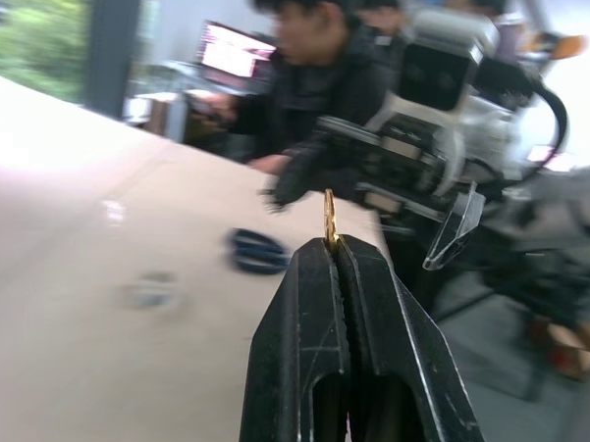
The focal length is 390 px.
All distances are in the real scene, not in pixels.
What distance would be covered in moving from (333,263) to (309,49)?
2.964 ft

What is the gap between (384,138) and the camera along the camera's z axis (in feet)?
0.721

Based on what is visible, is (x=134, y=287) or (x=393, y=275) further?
(x=134, y=287)

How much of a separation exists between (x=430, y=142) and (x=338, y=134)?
0.053 meters

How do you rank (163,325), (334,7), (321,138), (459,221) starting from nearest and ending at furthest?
1. (459,221)
2. (321,138)
3. (163,325)
4. (334,7)

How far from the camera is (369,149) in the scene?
0.223m

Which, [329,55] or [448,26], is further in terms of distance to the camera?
[329,55]

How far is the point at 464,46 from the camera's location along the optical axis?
0.640ft

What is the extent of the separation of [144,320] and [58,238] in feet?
0.436

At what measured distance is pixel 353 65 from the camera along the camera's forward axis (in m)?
0.891

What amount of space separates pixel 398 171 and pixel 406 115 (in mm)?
31

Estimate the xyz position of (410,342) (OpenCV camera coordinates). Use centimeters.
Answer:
(1.8, 1.9, 6.0)

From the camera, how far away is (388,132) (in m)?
0.219

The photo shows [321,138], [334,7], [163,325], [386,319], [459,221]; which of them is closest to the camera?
[386,319]

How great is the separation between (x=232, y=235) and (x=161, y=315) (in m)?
0.167

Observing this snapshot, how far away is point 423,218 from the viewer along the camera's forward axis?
0.219 metres

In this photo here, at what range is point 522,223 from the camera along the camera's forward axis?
13.38 inches

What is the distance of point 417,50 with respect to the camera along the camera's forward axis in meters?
0.204

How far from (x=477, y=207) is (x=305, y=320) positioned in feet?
0.581

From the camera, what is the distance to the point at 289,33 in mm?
884

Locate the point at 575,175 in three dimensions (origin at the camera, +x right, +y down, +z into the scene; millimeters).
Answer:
(230, -37, 313)

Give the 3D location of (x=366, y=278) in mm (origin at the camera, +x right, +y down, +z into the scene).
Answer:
(13, 11, 72)

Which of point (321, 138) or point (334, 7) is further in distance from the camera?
point (334, 7)
